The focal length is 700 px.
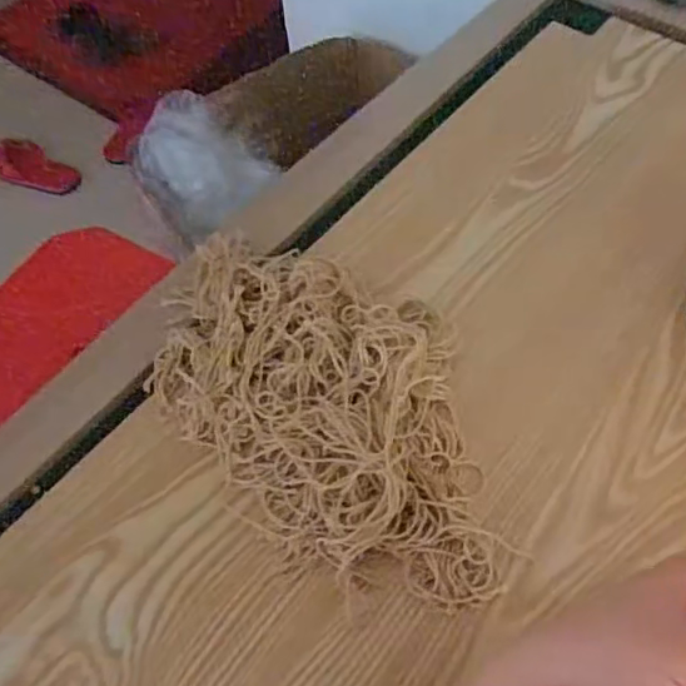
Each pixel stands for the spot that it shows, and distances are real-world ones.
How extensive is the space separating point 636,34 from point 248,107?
19.76 inches

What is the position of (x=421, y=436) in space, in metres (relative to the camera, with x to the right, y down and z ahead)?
(0.048, 0.058, 0.426)

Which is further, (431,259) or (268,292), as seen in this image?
(431,259)

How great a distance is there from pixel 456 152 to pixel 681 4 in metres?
0.328

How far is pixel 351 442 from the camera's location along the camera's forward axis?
40.0 cm

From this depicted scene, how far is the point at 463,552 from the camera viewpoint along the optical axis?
0.401m

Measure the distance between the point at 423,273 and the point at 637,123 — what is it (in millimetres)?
247

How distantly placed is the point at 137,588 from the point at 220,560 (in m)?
0.051

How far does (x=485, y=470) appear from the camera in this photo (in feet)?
1.436

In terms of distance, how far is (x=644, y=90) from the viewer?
612 millimetres

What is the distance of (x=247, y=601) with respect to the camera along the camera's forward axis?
15.93 inches

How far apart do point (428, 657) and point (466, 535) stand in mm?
71

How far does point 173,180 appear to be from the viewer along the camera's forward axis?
847 mm

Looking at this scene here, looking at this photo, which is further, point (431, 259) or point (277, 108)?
point (277, 108)

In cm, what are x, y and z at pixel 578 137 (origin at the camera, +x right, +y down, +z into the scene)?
(19.8, -17.2, 58.7)

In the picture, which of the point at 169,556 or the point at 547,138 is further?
the point at 547,138

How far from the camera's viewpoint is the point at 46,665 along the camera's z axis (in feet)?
1.272

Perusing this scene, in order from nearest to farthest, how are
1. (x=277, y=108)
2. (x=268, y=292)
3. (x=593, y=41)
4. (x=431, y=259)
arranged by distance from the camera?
(x=268, y=292) → (x=431, y=259) → (x=593, y=41) → (x=277, y=108)

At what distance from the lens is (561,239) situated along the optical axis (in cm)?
53.0

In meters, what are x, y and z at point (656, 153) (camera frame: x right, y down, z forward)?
(0.256, -0.154, 0.570)

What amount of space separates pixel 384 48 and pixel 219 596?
0.827m

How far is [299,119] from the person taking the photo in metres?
0.978

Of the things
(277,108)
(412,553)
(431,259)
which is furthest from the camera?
(277,108)
